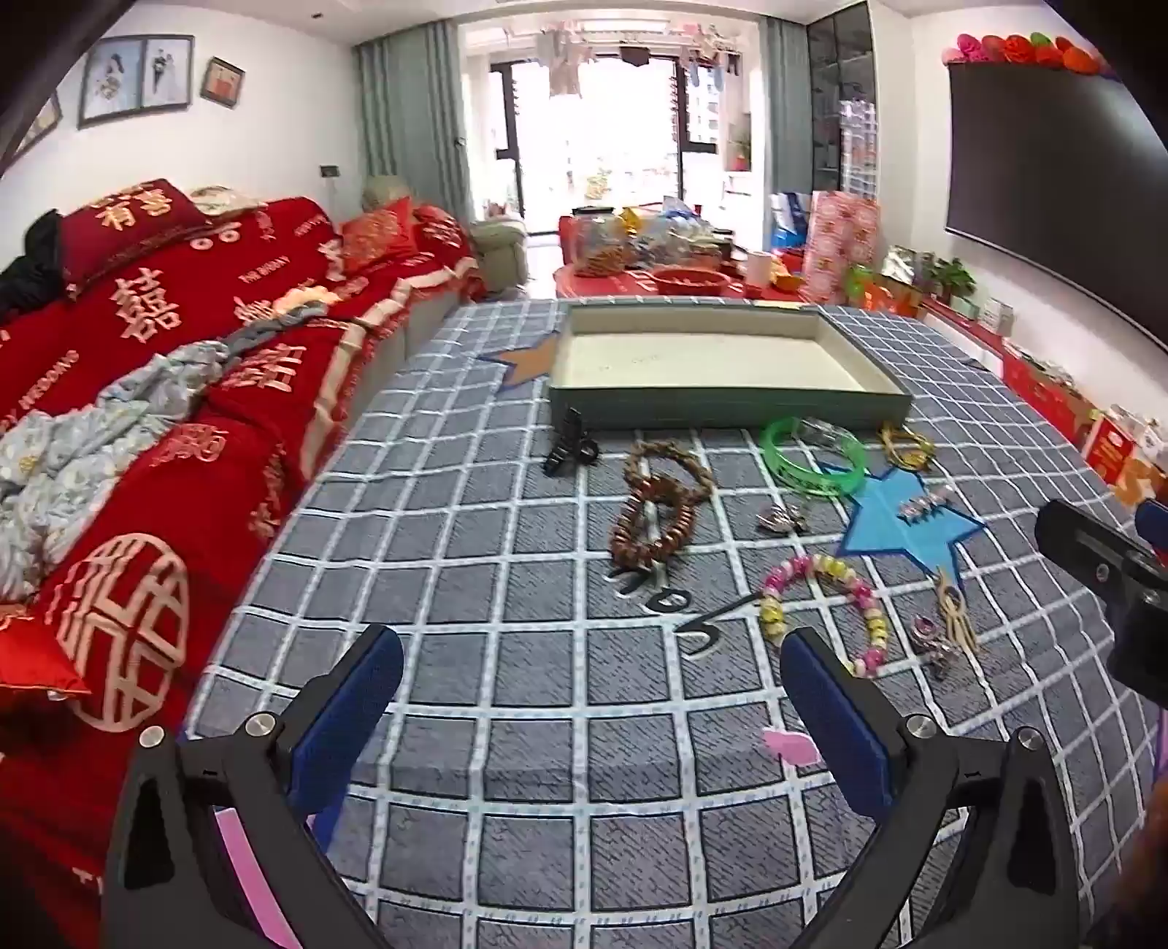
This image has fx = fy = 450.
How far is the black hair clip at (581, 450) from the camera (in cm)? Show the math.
True span ≈ 2.8 cm
Endpoints: (557, 440), (598, 458)
Apparent span = √((598 - 557)² + (458 - 440)²) = 45 px
Depth = focal length × true span / apparent span = 450 × 2.8 / 45 = 28.0 cm
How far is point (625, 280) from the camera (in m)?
1.146
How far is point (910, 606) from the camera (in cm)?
18.5
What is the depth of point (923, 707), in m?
0.143
